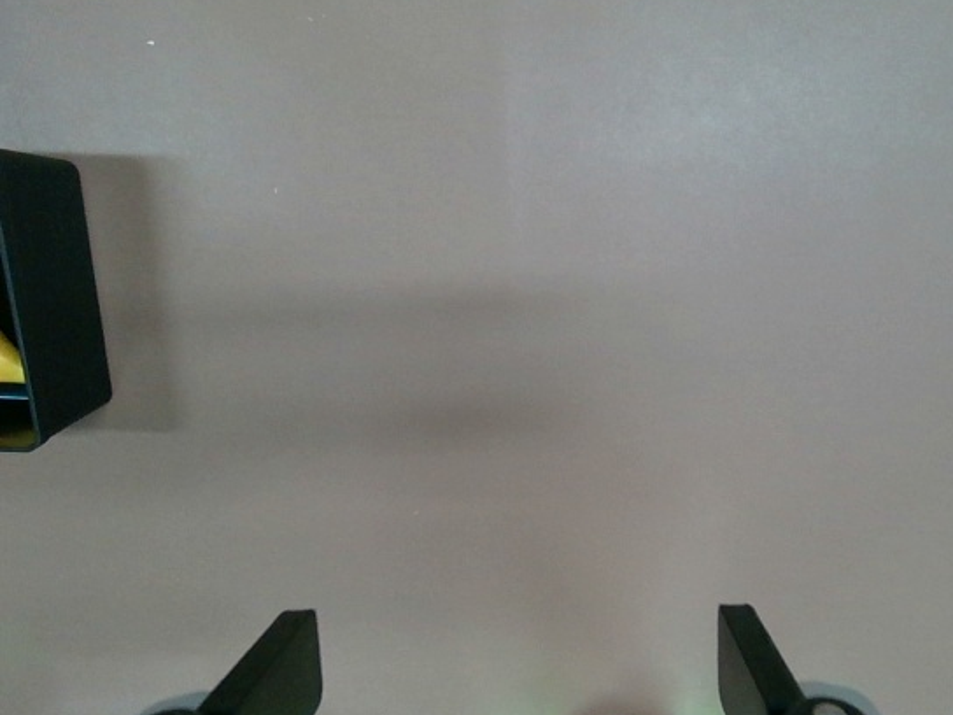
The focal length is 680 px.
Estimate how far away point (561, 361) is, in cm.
61.5
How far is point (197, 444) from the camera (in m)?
0.657
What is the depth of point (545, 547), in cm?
66.6
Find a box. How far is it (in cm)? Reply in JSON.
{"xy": [44, 298], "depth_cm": 54.4}
